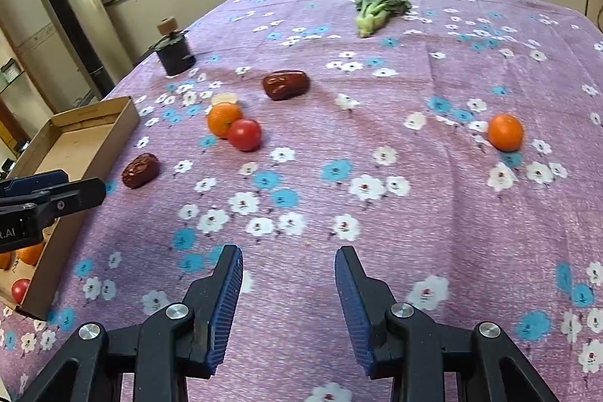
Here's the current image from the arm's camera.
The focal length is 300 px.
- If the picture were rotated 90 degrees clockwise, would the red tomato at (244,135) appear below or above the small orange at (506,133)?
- above
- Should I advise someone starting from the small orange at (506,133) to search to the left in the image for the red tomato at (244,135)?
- yes
